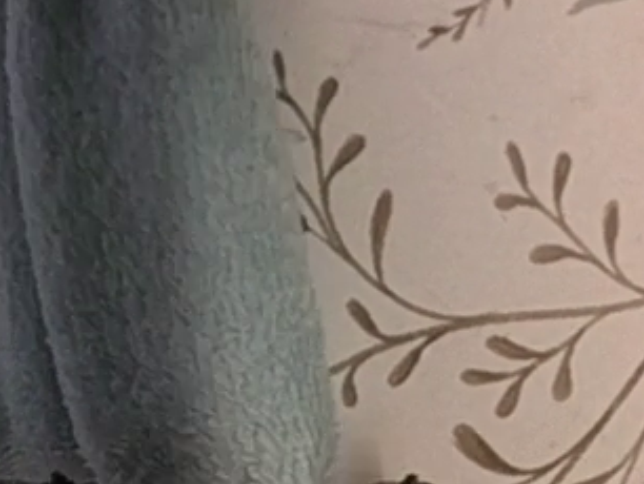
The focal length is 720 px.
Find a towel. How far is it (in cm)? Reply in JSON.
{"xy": [154, 175], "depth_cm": 10.6}
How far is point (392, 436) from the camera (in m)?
0.108
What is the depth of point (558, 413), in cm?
10.2
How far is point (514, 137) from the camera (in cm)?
11.2
